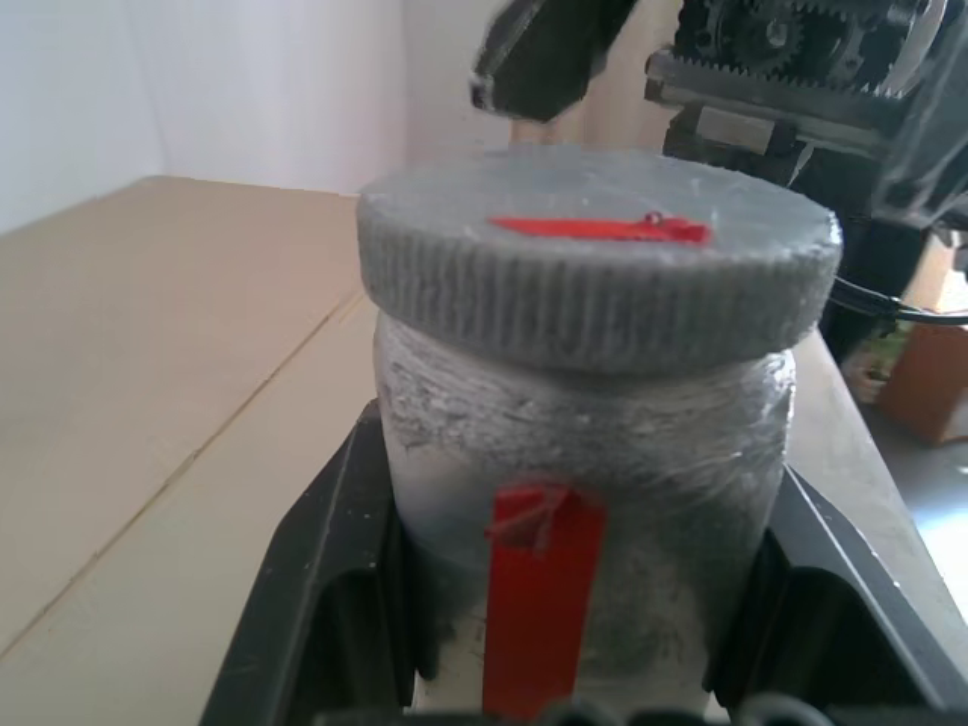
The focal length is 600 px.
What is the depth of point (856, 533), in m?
0.065
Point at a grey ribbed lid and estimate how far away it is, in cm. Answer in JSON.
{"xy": [654, 309], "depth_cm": 5.1}
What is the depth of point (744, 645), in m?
0.066
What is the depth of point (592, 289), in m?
0.050
